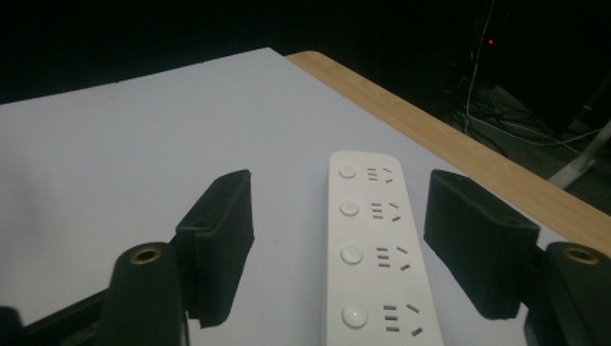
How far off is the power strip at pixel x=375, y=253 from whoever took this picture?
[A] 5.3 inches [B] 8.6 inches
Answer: B
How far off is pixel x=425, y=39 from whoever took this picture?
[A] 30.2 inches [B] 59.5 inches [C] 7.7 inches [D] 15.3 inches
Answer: B
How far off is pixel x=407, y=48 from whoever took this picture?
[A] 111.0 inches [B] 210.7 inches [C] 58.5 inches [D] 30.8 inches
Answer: C
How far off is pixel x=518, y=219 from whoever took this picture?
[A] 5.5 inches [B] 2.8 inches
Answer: B
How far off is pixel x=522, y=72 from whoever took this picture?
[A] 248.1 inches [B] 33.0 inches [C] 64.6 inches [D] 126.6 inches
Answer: C
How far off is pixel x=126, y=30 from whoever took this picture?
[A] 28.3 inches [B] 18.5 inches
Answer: B
